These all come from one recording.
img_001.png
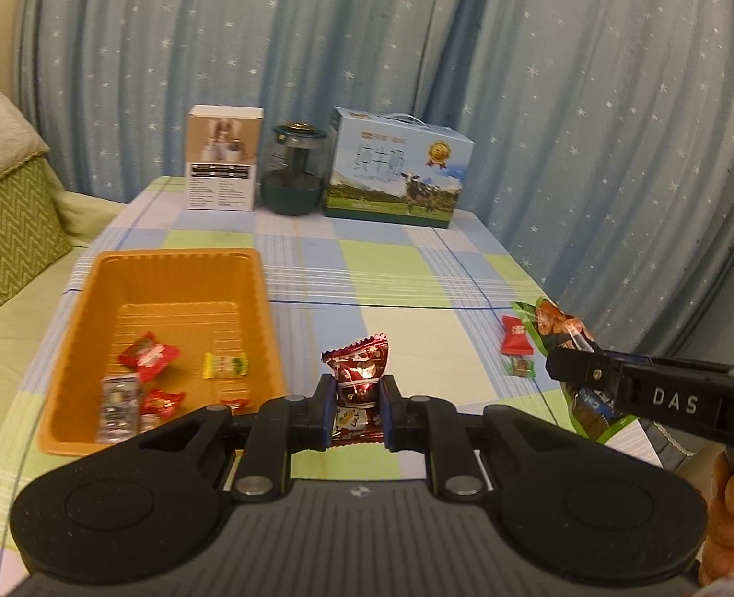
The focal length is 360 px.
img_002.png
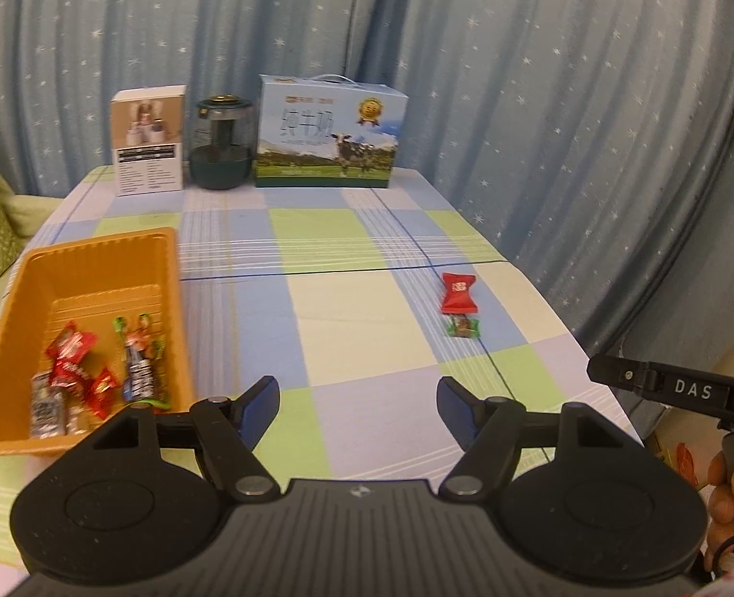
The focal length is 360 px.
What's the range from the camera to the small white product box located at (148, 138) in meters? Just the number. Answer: 0.493
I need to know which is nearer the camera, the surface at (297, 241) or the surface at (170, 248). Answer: surface at (170, 248)
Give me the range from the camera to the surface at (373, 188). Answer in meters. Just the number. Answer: 0.719
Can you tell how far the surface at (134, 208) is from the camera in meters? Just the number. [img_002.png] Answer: 0.509
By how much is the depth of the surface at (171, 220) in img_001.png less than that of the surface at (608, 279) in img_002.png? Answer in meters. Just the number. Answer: 0.475
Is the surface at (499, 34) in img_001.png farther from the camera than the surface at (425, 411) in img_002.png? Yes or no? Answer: yes
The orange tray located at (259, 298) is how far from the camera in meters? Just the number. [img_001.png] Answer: 0.365
